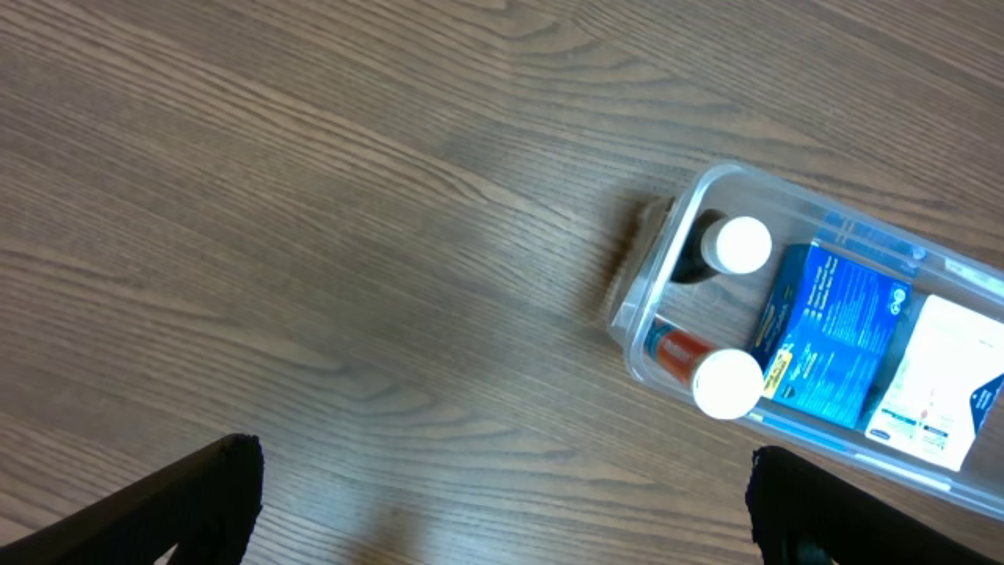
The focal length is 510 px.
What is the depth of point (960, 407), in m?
0.35
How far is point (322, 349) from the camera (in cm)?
36.6
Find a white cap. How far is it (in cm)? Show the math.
Position in the image: (738, 236)
Endpoints: (702, 245), (771, 245)
Size in the image = 771 - 702 = 69 px
Physical size ≈ 3.4 cm
Depth = focal length · physical size / size in the image = 510 · 3.4 / 69 = 25.1 cm
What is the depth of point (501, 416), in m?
0.38
